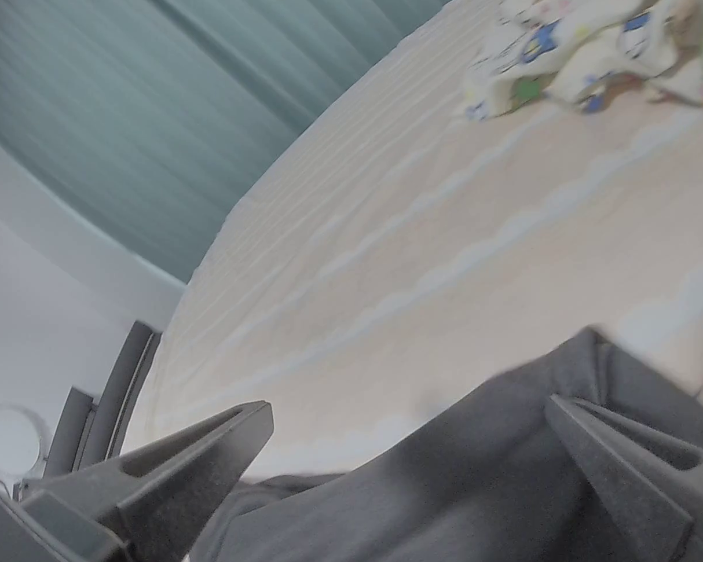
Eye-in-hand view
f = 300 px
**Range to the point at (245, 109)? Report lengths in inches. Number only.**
52.5

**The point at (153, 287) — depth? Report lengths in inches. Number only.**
87.0

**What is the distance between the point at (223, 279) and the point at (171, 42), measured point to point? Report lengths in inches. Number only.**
52.0

